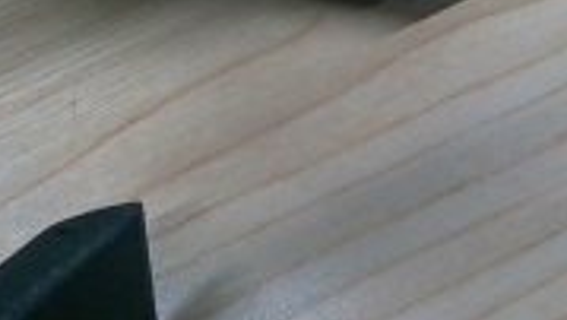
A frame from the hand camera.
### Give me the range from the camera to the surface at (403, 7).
4.6 inches

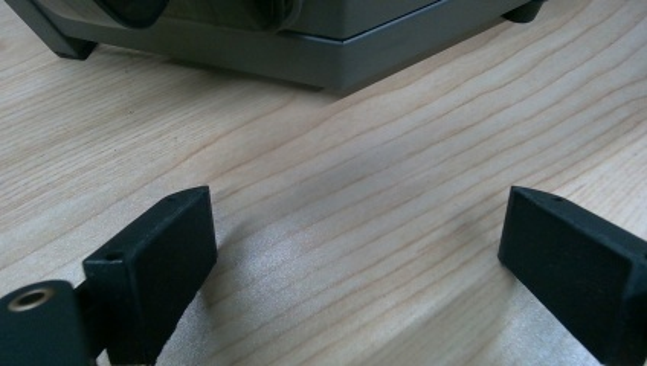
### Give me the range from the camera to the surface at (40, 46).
5.0 inches

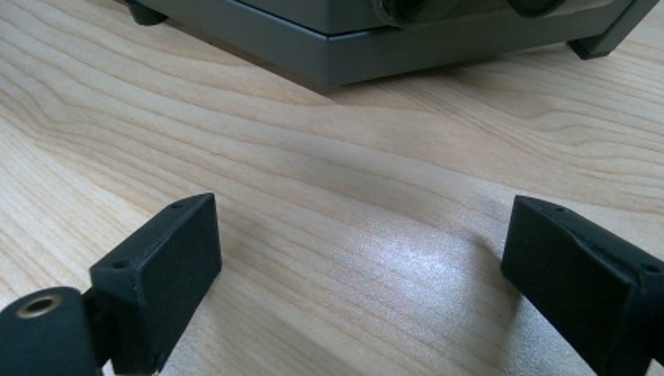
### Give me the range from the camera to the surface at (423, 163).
3.5 inches

